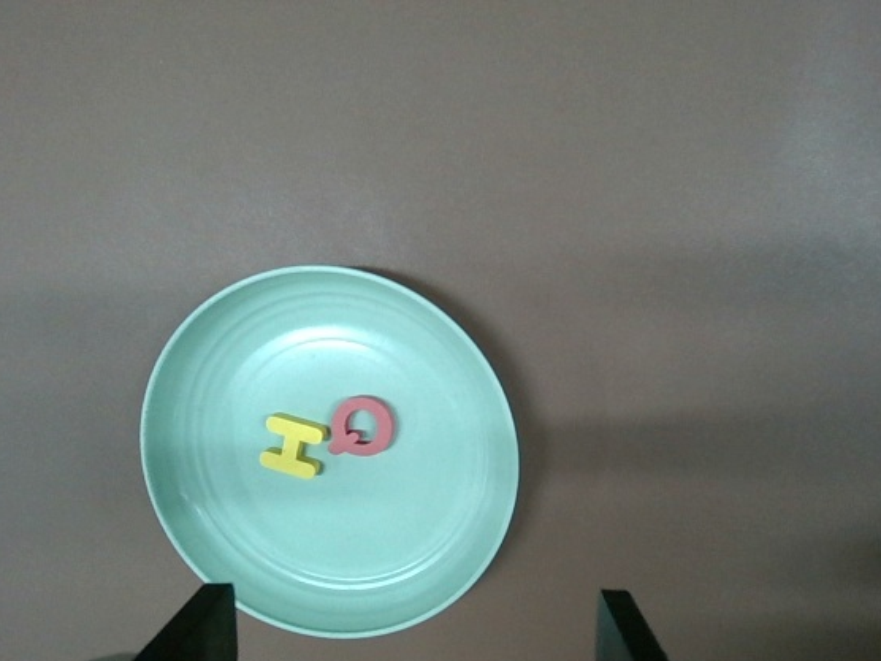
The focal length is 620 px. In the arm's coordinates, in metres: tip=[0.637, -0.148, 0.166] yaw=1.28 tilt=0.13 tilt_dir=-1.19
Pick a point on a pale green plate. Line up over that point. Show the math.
Pale green plate: pixel (214, 523)
Where the gripper would land: (467, 455)
Gap right in the picture ≈ -0.142 m
Gap up in the picture ≈ -0.041 m
Picture right, in the arm's axes = (cos(yaw), sin(yaw)) = (cos(1.28), sin(1.28)) = (0.287, 0.958)
Picture up, in the arm's axes = (-sin(yaw), cos(yaw)) = (-0.958, 0.287)
Move = gap right × picture right + gap up × picture up = -0.142 × (0.287, 0.958) + (-0.041) × (-0.958, 0.287) = (-0.001, -0.148) m
New position = tip + move = (0.637, -0.148) + (-0.001, -0.148) = (0.636, -0.296) m
Distance to move = √((-0.001)² + (-0.148)²) = 0.148 m
Lined up before moving (within 0.02 m)? 0.148 ≥ 0.02, so no
